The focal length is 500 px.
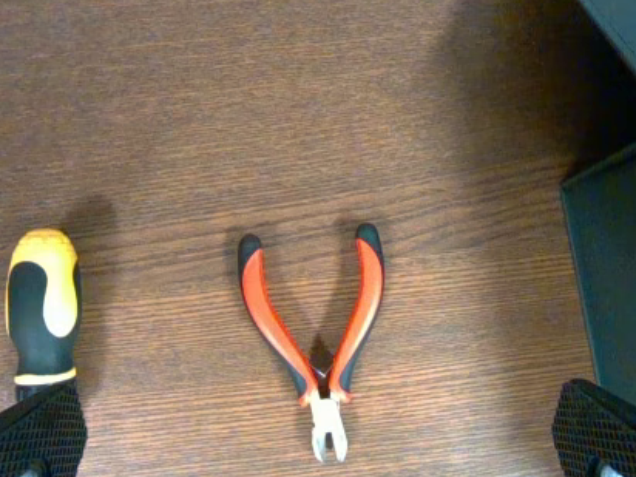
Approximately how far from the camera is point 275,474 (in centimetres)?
23.3

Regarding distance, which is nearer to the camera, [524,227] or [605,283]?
[605,283]

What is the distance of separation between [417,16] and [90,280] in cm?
21.6

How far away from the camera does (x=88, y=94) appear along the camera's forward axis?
25.6cm

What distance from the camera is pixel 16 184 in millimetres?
249

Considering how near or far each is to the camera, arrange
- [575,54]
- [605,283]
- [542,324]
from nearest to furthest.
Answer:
[605,283], [542,324], [575,54]

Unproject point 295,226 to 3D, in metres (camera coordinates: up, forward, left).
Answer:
(0.006, 0.249, 0.011)

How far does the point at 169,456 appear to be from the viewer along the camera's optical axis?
233mm

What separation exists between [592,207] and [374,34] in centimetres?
13.9

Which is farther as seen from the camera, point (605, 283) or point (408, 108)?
point (408, 108)

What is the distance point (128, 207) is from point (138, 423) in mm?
103

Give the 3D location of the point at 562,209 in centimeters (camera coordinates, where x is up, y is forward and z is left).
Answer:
(1.5, 25.2, -12.4)

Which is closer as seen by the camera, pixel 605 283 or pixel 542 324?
pixel 605 283

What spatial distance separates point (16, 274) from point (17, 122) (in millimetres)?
87

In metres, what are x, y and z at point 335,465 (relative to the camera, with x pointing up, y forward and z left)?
(-0.106, 0.234, -0.008)

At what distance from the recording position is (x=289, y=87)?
25.9 cm

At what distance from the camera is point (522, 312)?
245 millimetres

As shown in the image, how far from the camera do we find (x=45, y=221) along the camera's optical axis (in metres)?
0.25

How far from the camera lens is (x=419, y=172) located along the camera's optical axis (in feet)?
0.83

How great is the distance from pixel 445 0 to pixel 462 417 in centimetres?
21.6

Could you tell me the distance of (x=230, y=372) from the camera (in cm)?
23.8

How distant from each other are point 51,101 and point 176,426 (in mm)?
174

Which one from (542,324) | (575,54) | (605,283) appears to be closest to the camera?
(605,283)
